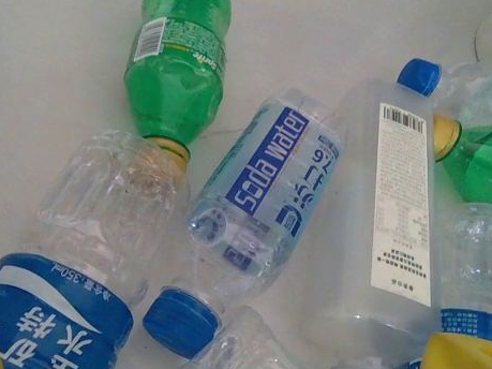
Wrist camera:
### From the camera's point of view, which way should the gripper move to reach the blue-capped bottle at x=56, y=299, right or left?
left

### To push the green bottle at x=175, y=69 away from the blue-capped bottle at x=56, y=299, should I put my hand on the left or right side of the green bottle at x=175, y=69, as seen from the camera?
left

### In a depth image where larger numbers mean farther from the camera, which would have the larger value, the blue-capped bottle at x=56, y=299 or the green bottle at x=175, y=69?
the green bottle

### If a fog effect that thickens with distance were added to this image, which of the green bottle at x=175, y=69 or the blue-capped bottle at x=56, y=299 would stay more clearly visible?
the blue-capped bottle

